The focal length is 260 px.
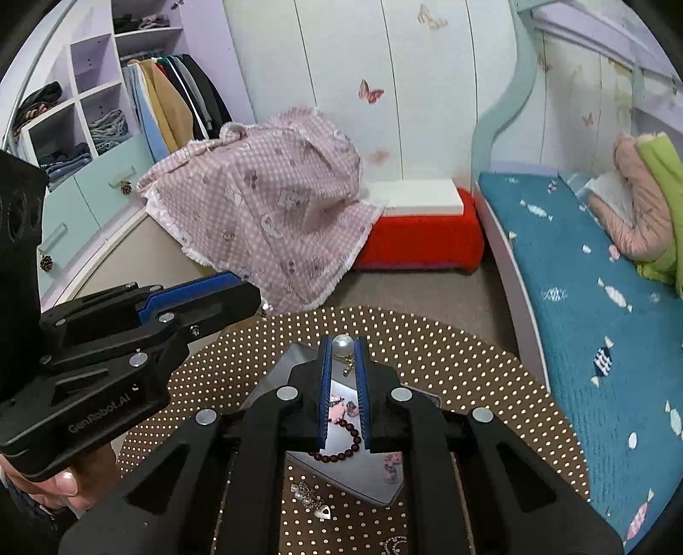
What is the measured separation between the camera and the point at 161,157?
0.80 metres

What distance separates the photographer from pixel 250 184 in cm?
69.8

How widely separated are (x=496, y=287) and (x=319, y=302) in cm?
87.6

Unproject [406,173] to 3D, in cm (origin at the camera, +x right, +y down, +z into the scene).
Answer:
(34.7, -55.5, 130.0)

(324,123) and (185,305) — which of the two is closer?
(185,305)

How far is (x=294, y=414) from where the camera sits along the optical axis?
7.5 centimetres

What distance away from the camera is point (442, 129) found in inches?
42.63

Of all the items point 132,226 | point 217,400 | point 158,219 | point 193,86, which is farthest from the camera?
point 193,86

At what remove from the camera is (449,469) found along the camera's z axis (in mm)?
48

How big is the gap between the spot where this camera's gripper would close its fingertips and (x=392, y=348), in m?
0.18

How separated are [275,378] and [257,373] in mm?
94

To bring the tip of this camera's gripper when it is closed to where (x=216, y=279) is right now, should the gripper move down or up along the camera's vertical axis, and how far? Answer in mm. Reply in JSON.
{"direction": "up", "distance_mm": 36}

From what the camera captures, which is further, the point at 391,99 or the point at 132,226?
the point at 391,99

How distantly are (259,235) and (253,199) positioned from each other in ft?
0.36

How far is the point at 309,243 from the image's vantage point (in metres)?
1.00

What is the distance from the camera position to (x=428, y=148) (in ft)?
3.84

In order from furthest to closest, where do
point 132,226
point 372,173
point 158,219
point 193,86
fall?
point 372,173
point 193,86
point 158,219
point 132,226

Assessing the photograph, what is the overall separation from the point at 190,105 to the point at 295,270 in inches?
36.23

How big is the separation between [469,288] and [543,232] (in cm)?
49.8

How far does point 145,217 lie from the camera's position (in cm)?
75.5

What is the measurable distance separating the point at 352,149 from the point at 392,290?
2.252 feet

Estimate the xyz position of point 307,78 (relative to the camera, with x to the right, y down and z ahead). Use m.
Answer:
(-0.165, -0.976, 1.013)

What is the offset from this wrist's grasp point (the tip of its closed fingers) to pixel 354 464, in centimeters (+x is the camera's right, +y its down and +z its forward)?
(1.1, 13.5, 6.9)

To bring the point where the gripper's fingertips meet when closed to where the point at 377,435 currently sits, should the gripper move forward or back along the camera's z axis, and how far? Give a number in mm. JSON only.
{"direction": "back", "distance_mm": 62}

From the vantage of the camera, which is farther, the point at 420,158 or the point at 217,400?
the point at 420,158

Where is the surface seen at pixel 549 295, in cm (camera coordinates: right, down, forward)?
(59.7, 4.9, 58.3)

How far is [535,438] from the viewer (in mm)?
168
